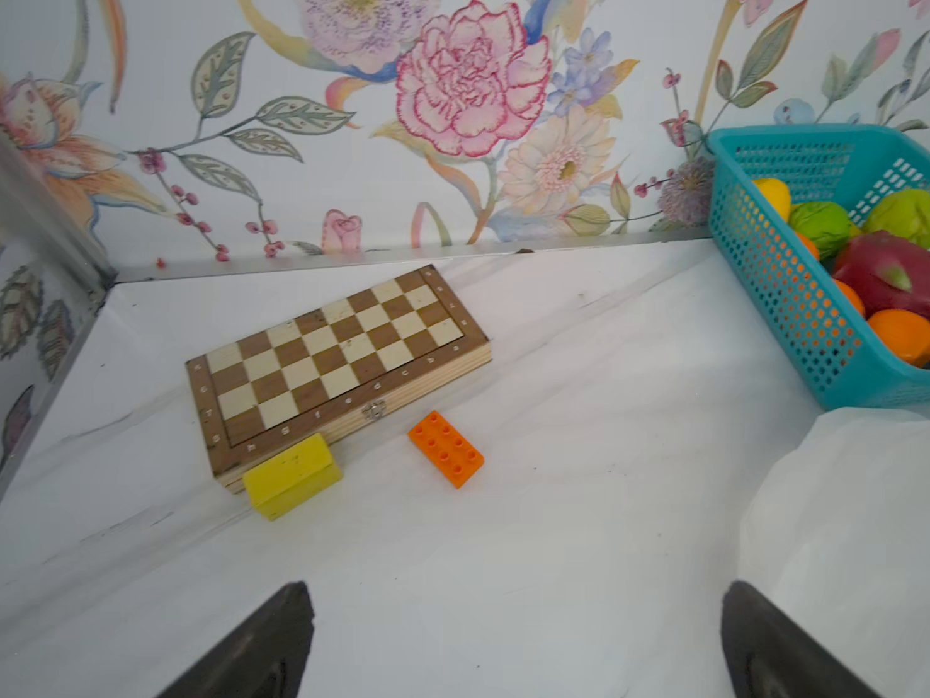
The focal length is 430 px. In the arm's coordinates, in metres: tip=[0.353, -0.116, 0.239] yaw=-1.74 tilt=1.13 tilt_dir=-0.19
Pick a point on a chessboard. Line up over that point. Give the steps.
Chessboard: at (332, 368)
Where the gripper would land: (500, 688)
Error right in the picture: about -0.151 m
Error up in the picture: about 0.216 m
Picture right, in the arm's axes = (cos(yaw), sin(yaw)) = (cos(-1.74), sin(-1.74)) = (-0.168, -0.986)
Picture up, in the arm's axes = (-sin(yaw), cos(yaw)) = (0.986, -0.168)
Move = error right * picture right + error up * picture up = -0.151 * (-0.168, -0.986) + 0.216 * (0.986, -0.168) = (0.238, 0.113) m
New position = tip + move = (0.353, -0.116) + (0.238, 0.113) = (0.591, -0.003) m
Length of the move = sqrt(0.238^2 + 0.113^2) = 0.263 m
Lined up to begin with (within 0.02 m)? 0.263 >= 0.02, so no
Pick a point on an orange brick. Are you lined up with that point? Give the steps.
Orange brick: at (445, 447)
Where the gripper would land: (500, 688)
Error right in the picture: about -0.049 m
Error up in the picture: about 0.156 m
Picture right, in the arm's axes = (cos(yaw), sin(yaw)) = (cos(-1.74), sin(-1.74)) = (-0.168, -0.986)
Picture up, in the arm's axes = (-sin(yaw), cos(yaw)) = (0.986, -0.168)
Move = error right * picture right + error up * picture up = -0.049 * (-0.168, -0.986) + 0.156 * (0.986, -0.168) = (0.162, 0.022) m
New position = tip + move = (0.353, -0.116) + (0.162, 0.022) = (0.515, -0.094) m
Length of the move = sqrt(0.162^2 + 0.022^2) = 0.163 m
Lined up (within 0.02 m)? 0.163 >= 0.02, so no
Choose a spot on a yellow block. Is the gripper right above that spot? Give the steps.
Yellow block: at (303, 470)
Where the gripper would land: (500, 688)
Error right in the picture: about -0.151 m
Error up in the picture: about 0.125 m
Picture right, in the arm's axes = (cos(yaw), sin(yaw)) = (cos(-1.74), sin(-1.74)) = (-0.168, -0.986)
Picture up, in the arm's axes = (-sin(yaw), cos(yaw)) = (0.986, -0.168)
Move = error right * picture right + error up * picture up = -0.151 * (-0.168, -0.986) + 0.125 * (0.986, -0.168) = (0.149, 0.128) m
New position = tip + move = (0.353, -0.116) + (0.149, 0.128) = (0.502, 0.012) m
Length of the move = sqrt(0.149^2 + 0.128^2) = 0.196 m
Lined up (within 0.02 m)? 0.196 >= 0.02, so no
